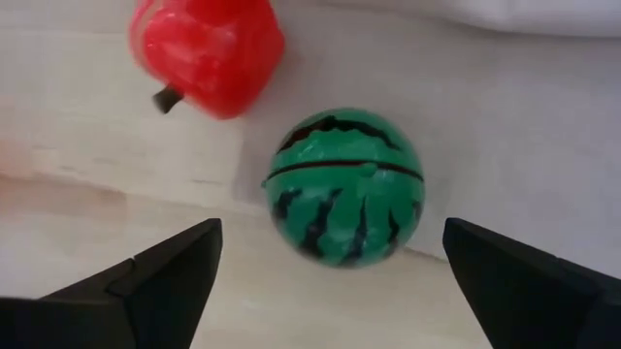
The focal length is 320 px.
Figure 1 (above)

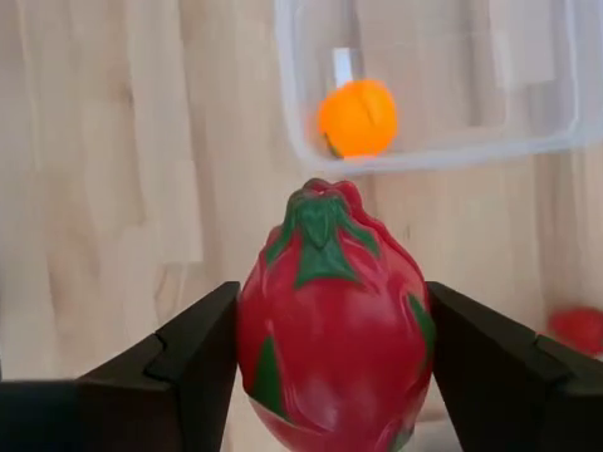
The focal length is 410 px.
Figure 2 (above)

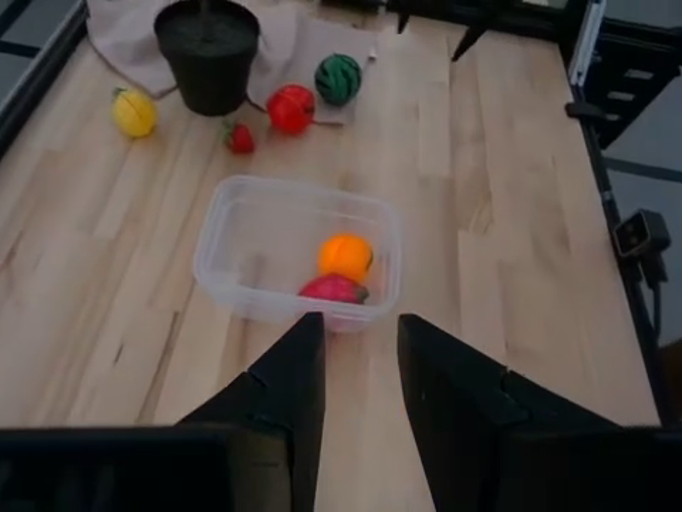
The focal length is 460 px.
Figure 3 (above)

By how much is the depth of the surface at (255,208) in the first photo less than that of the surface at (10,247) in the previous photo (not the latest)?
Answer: 170 mm
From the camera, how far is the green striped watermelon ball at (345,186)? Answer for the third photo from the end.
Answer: 102 mm
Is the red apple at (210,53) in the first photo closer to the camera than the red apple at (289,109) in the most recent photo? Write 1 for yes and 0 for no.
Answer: 1
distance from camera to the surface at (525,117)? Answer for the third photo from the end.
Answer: 138 mm
